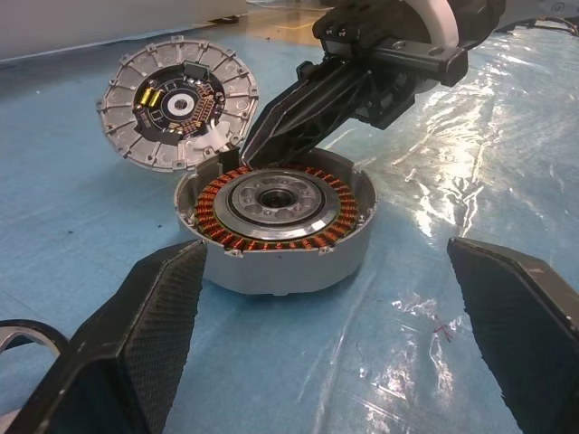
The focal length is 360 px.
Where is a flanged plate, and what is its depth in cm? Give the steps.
Location: (177, 106)
Edges: (108, 137), (246, 68)
Span in the image = sqrt((246 - 108)^2 + (137 - 68)^2) = 154 px
Actual span ≈ 9.1 cm
Depth = focal length * actual span / span in the image = 360 * 9.1 / 154 = 21.3 cm
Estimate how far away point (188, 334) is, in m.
0.089
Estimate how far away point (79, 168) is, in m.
0.242
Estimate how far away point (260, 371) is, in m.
0.128
